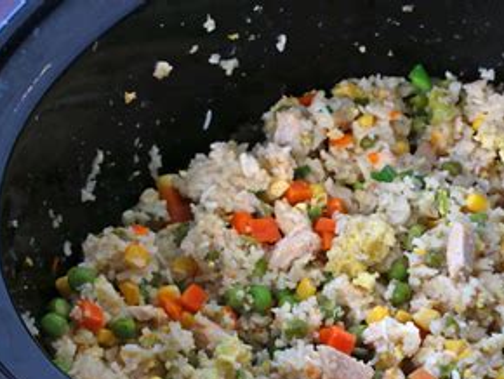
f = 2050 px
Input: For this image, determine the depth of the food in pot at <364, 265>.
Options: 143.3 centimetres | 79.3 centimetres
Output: 79.3 centimetres
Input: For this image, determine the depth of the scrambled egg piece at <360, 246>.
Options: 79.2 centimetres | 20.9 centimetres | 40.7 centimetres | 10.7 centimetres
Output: 79.2 centimetres
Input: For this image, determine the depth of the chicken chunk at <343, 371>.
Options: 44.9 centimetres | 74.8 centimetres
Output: 74.8 centimetres
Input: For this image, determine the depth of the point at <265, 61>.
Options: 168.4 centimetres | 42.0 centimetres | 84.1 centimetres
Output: 84.1 centimetres
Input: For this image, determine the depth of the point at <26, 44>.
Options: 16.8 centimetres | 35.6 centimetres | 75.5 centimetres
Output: 75.5 centimetres
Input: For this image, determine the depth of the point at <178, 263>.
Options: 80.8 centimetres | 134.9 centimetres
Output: 80.8 centimetres
